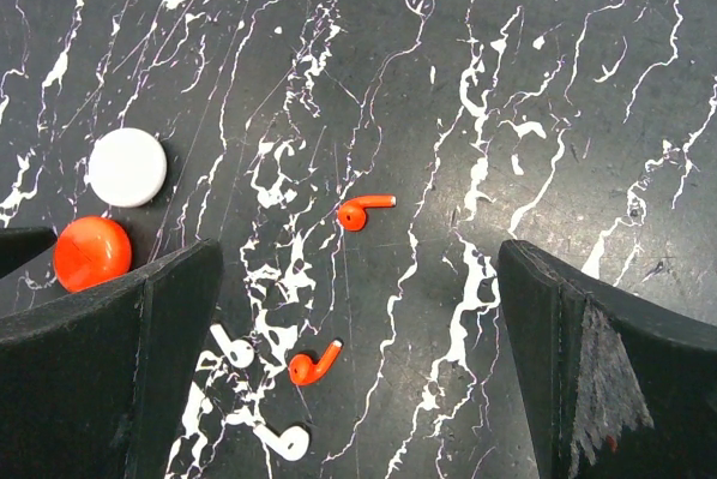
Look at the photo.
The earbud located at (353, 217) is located one hundred eight millimetres from the end effector's fingertips.
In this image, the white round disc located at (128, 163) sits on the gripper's left.
